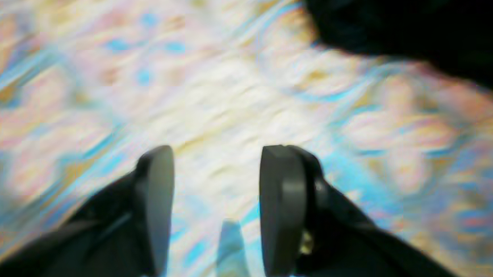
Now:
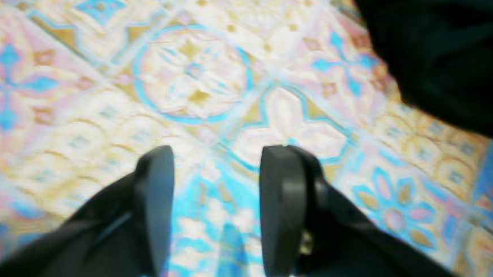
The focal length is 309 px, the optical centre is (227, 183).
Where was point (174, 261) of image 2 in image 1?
hidden
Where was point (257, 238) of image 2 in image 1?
hidden
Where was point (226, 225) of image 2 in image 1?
hidden
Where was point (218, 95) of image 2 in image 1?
[332, 78]
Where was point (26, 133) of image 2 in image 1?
[157, 93]
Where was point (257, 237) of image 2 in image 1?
hidden
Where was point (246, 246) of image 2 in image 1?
hidden
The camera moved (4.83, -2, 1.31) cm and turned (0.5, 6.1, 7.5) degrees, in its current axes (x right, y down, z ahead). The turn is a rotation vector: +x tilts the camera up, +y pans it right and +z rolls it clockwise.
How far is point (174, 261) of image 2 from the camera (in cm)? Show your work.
Match in image 1: hidden, so can't triangulate
Depth ≈ 18.2 cm
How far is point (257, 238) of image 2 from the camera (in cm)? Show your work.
Match in image 1: hidden, so can't triangulate
Depth ≈ 19.4 cm
